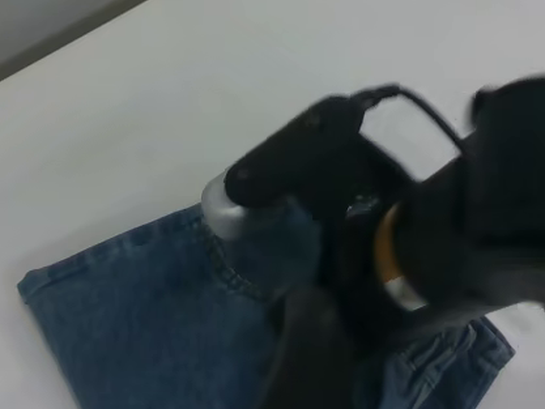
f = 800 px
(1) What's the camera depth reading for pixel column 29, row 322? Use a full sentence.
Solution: The camera is separated from pixel column 29, row 322 by 52.1 cm.
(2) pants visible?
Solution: Yes
